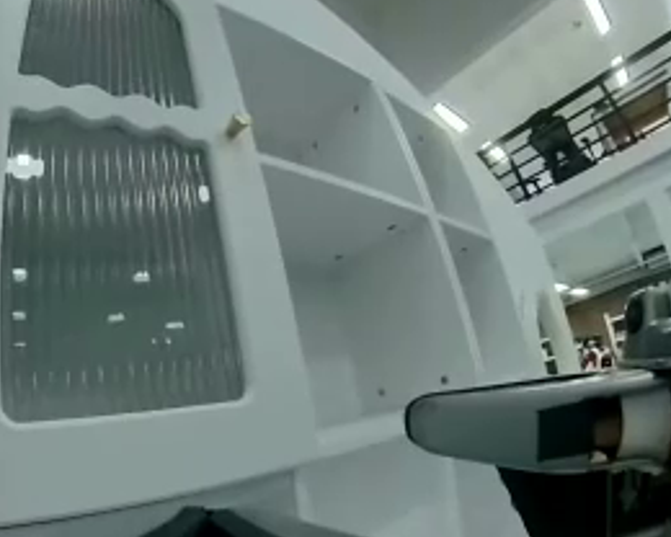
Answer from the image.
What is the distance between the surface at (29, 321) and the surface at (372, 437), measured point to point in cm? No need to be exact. 37 cm.
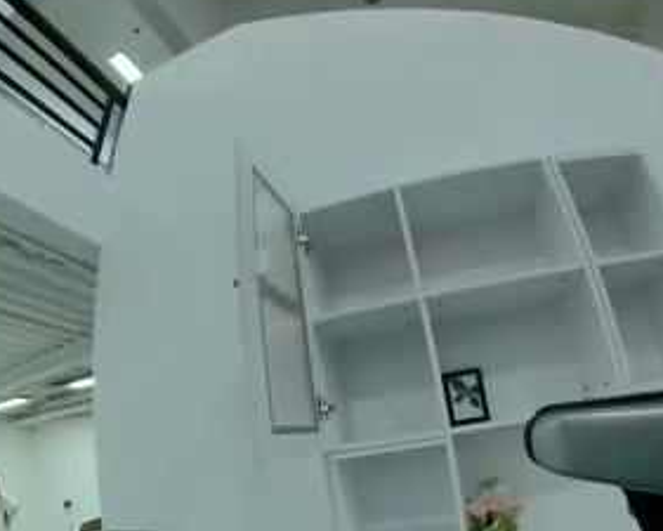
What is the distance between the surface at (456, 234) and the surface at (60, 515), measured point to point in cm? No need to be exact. 604 cm.
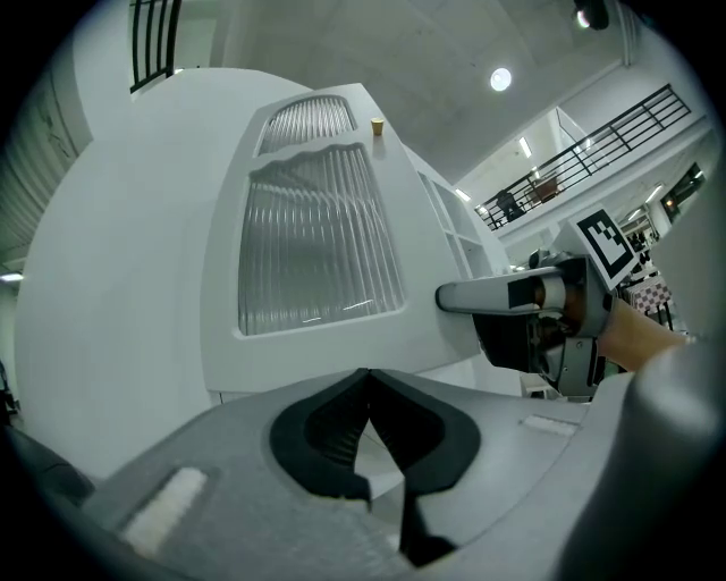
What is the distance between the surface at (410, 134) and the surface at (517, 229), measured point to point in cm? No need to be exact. 327 cm.
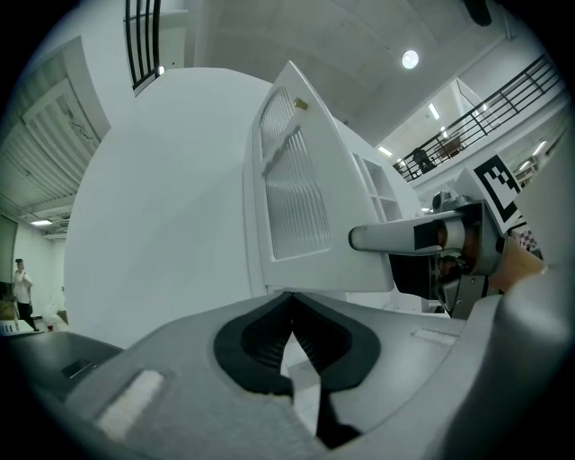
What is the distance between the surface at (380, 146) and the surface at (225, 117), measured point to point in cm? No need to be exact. 544 cm.
